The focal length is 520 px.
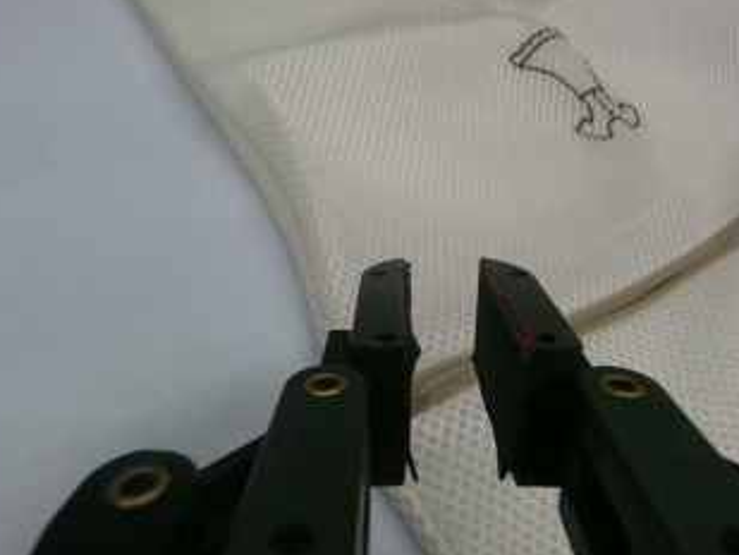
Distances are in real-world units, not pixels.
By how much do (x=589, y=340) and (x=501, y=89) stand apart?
0.144 meters

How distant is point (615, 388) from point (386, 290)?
0.042 m

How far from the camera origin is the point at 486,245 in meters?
0.209

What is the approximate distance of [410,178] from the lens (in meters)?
0.224

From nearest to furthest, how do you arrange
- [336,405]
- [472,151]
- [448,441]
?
1. [336,405]
2. [448,441]
3. [472,151]

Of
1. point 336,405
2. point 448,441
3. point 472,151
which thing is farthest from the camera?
point 472,151

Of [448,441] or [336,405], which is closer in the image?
[336,405]

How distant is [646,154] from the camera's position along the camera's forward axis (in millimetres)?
252

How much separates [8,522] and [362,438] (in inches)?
5.39

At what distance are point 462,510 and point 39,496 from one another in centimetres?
12.1

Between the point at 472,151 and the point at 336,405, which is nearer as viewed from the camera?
the point at 336,405

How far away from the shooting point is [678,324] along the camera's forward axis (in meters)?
0.197

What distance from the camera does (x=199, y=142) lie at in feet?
0.767

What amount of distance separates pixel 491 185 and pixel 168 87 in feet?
0.525

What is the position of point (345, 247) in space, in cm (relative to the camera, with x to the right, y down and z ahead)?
(-0.9, -1.1, 19.5)

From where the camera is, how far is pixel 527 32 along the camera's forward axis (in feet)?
0.917

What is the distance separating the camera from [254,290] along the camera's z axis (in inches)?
7.64

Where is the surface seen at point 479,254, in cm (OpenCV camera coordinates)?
(4.4, -0.9, 20.6)

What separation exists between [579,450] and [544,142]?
0.209 metres

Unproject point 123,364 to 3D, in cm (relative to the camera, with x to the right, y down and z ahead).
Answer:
(-8.1, 2.9, 17.4)

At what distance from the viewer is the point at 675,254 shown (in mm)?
215

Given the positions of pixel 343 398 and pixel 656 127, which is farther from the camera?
pixel 656 127

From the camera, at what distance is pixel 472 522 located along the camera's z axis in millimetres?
148
